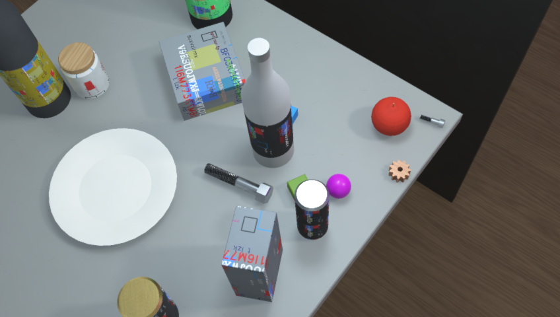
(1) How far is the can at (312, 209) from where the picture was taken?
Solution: 35.5 inches.
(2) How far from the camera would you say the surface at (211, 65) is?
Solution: 44.1 inches.
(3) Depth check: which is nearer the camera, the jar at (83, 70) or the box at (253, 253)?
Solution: The box.
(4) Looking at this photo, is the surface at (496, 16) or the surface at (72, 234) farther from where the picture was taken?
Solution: The surface at (496, 16).
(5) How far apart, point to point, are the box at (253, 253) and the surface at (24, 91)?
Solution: 21.5 inches.
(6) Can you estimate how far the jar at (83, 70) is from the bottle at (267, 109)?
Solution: 15.6 inches.
